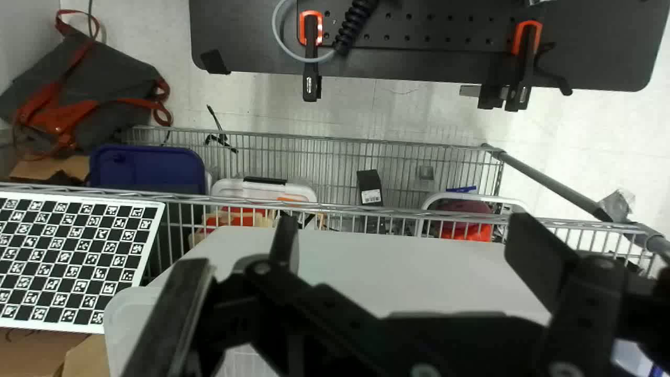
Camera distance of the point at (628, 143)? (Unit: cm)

123.8cm

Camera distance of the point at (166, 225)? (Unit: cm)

63.6cm

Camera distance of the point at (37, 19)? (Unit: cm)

109.2cm

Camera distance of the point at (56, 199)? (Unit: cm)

61.0cm

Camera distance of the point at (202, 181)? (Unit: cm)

99.6cm

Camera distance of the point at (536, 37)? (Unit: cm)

52.3cm

